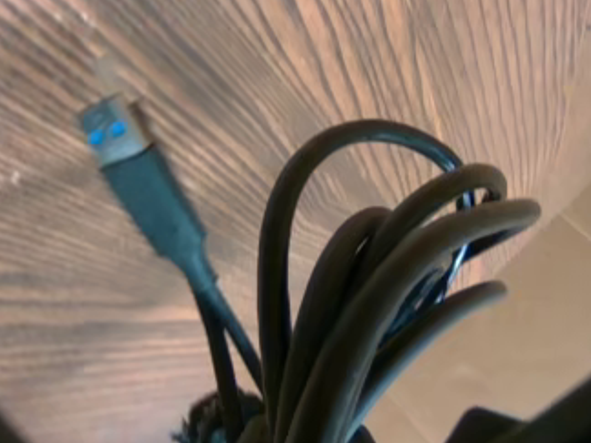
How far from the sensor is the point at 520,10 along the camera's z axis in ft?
0.993

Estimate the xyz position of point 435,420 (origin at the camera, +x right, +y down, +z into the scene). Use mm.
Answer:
(211, 300, 875)

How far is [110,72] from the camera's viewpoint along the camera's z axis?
0.164m

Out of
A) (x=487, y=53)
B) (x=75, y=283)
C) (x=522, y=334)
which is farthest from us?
(x=522, y=334)

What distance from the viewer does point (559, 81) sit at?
42.6 cm

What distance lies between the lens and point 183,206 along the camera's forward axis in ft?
0.736

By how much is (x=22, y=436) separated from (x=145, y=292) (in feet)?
0.305

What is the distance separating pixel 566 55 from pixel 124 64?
0.337 m

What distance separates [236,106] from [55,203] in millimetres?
68

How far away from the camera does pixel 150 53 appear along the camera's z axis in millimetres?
169

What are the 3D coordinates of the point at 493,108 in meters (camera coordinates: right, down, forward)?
(0.127, -0.072, 0.378)

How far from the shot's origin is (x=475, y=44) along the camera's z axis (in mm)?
297

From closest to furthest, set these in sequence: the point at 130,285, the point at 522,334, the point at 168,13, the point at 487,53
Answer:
the point at 168,13
the point at 130,285
the point at 487,53
the point at 522,334

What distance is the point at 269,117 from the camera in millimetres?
227

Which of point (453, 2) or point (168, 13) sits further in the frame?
point (453, 2)

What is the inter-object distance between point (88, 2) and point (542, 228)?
84.7 cm

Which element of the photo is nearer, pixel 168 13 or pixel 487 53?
pixel 168 13

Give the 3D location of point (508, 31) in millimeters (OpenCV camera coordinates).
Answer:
(113, -101, 312)

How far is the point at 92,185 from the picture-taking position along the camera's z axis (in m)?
0.190

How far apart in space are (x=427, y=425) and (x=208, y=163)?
77.0 centimetres

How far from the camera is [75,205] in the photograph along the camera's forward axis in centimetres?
19.1

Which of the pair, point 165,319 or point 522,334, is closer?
point 165,319

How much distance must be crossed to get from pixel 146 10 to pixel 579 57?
1.192 feet
